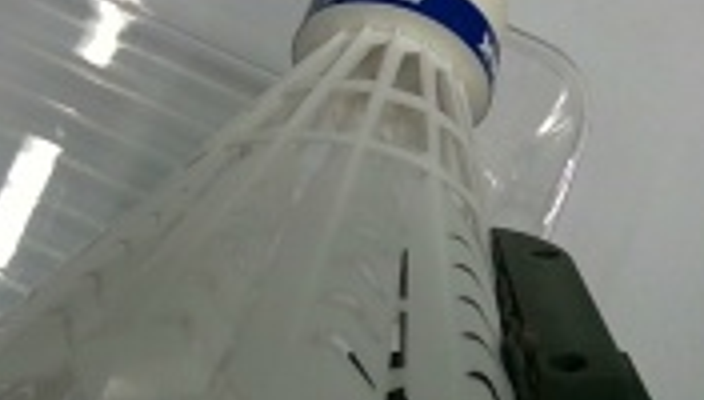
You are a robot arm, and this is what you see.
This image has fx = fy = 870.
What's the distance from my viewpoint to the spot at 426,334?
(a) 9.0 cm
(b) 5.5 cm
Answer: a
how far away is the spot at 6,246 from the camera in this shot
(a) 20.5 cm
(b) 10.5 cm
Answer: a
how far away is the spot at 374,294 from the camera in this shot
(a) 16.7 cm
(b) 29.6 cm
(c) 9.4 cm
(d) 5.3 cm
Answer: c
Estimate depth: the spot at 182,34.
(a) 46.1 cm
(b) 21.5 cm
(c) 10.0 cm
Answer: b
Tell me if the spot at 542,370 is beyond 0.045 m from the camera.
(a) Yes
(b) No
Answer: a
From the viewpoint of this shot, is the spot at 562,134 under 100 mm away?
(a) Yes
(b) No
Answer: b
